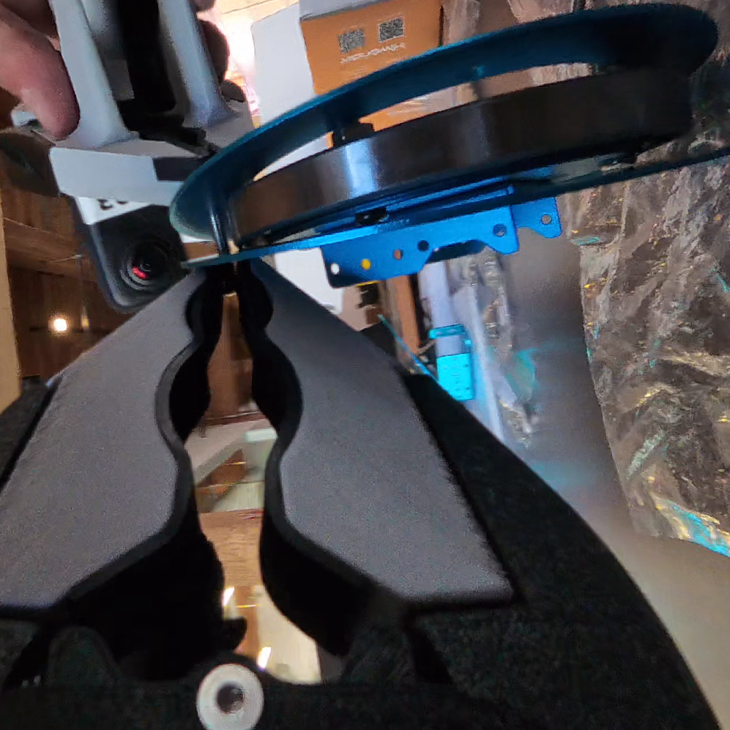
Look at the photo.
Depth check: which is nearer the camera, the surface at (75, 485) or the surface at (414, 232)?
the surface at (75, 485)
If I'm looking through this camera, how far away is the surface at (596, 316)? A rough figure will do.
225 millimeters
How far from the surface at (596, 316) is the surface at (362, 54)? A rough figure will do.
259 millimeters
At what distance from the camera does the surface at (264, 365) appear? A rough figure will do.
105 millimeters
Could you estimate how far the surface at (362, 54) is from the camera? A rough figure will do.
382 millimeters
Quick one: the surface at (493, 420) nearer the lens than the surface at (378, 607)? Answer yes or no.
no
